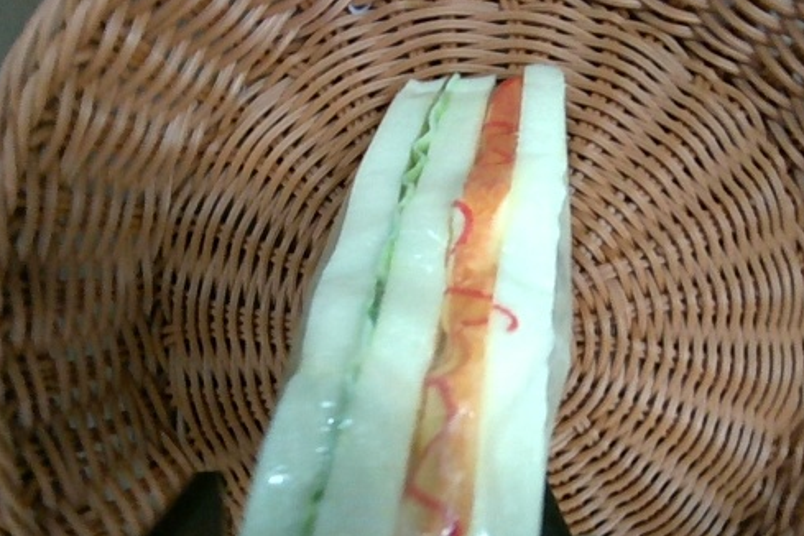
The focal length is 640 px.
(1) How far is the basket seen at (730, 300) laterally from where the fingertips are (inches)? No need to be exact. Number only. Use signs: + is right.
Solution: 4
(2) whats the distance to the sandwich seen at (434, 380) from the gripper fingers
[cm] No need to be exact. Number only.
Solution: 5
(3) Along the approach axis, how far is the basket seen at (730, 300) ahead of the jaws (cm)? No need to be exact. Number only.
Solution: 4
